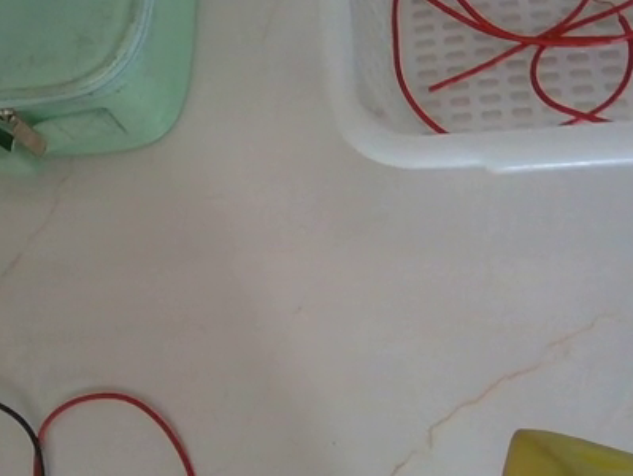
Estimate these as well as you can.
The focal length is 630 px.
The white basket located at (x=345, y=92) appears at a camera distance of 26.0 cm.
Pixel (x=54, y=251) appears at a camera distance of 36.8 cm.
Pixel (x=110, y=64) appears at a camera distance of 29.1 cm.
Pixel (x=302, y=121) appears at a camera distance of 37.1 cm.
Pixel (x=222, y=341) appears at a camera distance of 34.6 cm.
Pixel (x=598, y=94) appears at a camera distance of 35.1 cm.
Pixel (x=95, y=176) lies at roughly 37.6 cm from the camera.
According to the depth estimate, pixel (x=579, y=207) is 34.5 cm from the camera.
